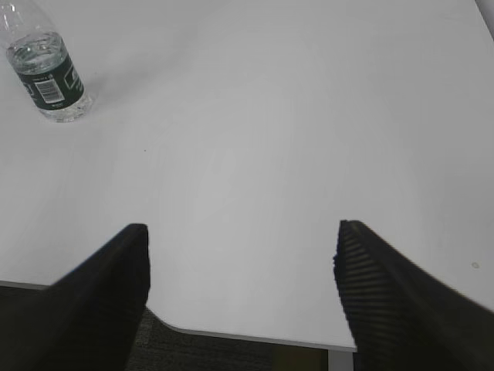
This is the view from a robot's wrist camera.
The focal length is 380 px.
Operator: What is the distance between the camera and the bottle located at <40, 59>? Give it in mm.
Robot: approximately 409 mm
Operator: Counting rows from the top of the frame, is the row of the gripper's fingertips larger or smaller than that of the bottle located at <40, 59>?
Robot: larger
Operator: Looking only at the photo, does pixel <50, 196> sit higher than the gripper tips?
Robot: yes
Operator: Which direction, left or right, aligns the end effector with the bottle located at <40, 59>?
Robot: left
